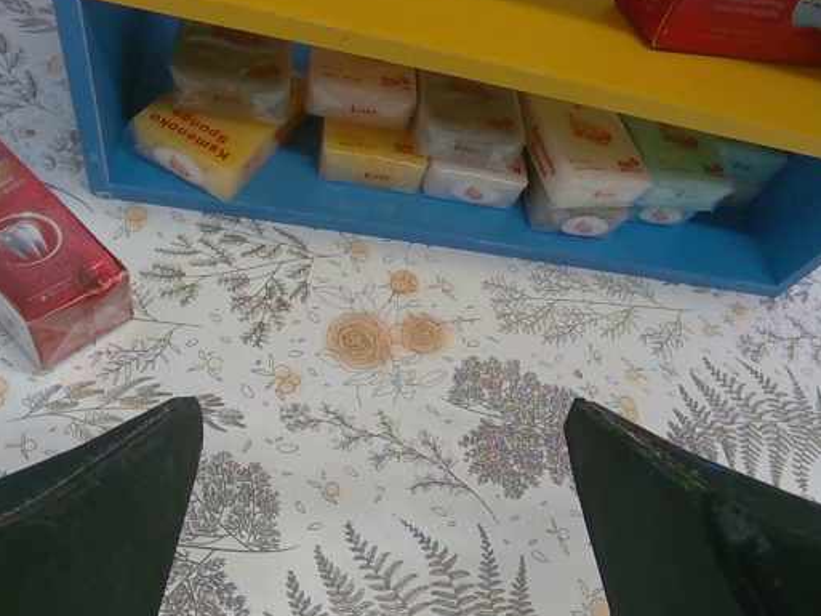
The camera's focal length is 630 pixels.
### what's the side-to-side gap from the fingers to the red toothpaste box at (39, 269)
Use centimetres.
From here, 17 cm to the left.

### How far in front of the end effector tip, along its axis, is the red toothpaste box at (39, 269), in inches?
5 in along the approach axis.

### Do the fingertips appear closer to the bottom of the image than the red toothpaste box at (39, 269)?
Yes.

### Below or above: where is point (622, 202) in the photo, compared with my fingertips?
Point (622, 202) appears above the fingertips in the photo.

